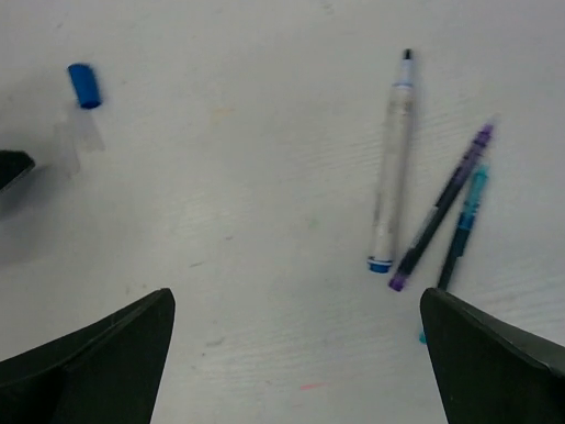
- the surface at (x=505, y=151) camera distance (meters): 0.254
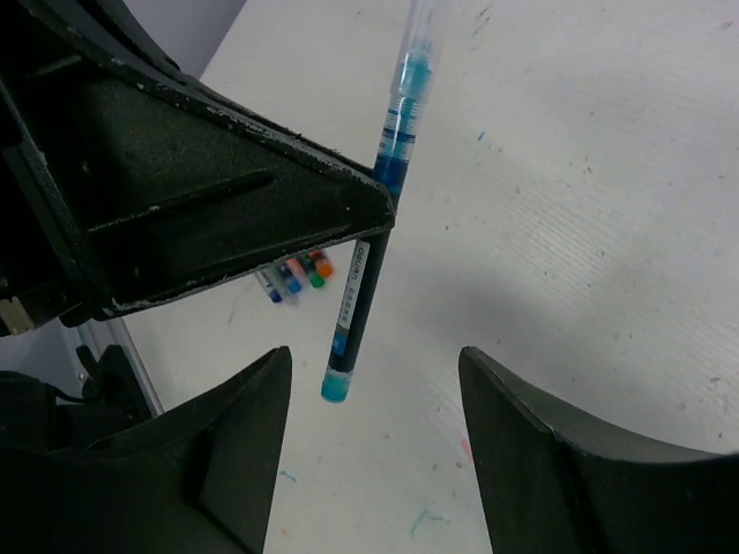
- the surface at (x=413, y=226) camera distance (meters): 0.310
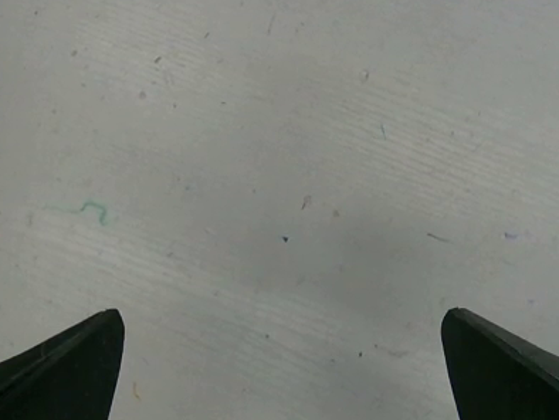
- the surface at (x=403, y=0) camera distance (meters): 0.258
